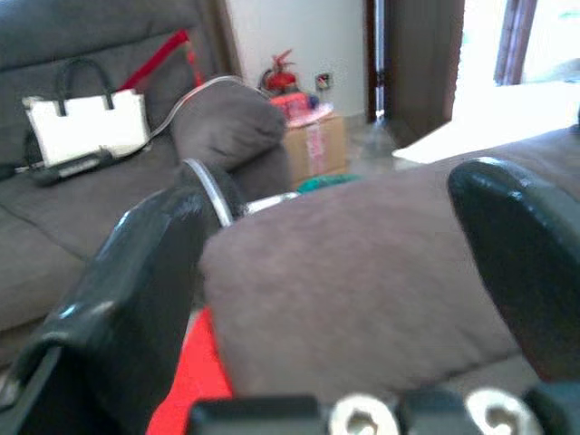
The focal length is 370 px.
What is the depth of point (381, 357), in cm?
37.3
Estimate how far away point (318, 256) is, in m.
0.413
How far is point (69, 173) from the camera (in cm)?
96.7
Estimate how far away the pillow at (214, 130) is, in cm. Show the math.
Actual span ≈ 26.0 cm
Edges: (177, 150), (268, 103)
Span in the image = sqrt((268 - 177)^2 + (150 - 103)^2) = 102 px
Distance = focal length * actual span / span in the image = 370 * 26.0 / 102 = 94.3 cm
